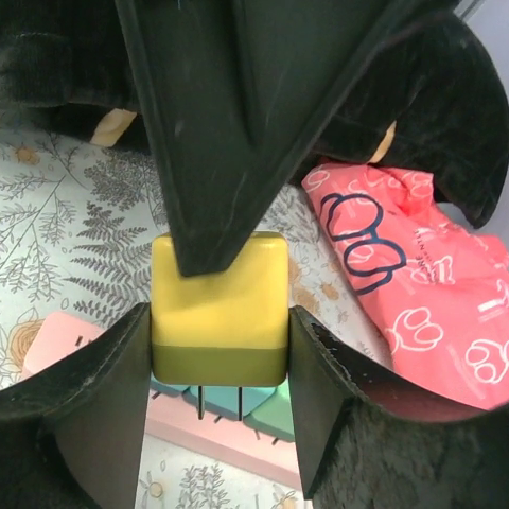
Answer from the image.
In image coordinates where y increases downward, which object has the smaller y value: the pink power strip or the yellow plug cube @ (218, 312)?
The yellow plug cube.

If the picture loses rows of pixels from its top, does the yellow plug cube @ (218, 312) outlast the pink power strip?
No.

If the camera's view of one object were obstructed by the other after lining them up, which would be getting obstructed, the yellow plug cube @ (218, 312) or the pink power strip?
The pink power strip.

